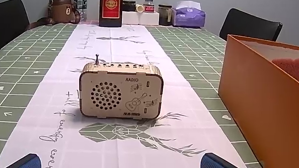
the wooden radio at (x=121, y=90) span (inches) = 4.6
the wooden radio at (x=121, y=90) width (inches) = 3.2
